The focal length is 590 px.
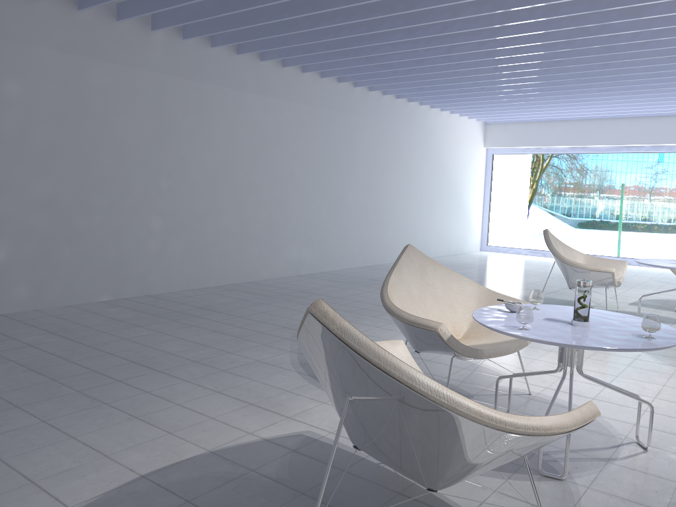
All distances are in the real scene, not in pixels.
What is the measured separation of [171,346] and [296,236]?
3.54m

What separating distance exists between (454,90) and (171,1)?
179 inches

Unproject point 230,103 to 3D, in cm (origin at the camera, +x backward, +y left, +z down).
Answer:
(-620, 114, -158)

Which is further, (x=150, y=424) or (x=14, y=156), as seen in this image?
(x=14, y=156)

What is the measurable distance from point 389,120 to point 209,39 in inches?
134

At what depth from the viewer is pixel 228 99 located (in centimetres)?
617

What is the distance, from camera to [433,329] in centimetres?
266

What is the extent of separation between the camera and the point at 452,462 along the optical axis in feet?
5.10

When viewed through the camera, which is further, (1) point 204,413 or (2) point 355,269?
(2) point 355,269

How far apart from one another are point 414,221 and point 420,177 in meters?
0.72

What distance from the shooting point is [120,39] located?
5147 millimetres

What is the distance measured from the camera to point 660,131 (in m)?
9.38

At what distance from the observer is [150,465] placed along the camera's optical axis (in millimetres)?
2196

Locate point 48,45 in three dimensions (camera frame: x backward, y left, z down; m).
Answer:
(-4.67, 2.31, -1.66)

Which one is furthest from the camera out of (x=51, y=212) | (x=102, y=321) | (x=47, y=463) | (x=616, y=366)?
(x=51, y=212)

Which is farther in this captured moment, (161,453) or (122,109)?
(122,109)

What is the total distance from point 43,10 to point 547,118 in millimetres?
8419

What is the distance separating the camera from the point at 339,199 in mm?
7830

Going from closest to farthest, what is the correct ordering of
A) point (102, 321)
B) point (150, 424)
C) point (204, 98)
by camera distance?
point (150, 424) → point (102, 321) → point (204, 98)

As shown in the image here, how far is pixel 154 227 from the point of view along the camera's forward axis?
221 inches

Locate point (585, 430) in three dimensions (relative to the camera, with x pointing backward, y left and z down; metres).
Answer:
(-2.69, -1.14, 0.81)

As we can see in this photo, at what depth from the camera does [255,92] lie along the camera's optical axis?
647 centimetres

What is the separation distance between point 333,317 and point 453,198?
9199 millimetres
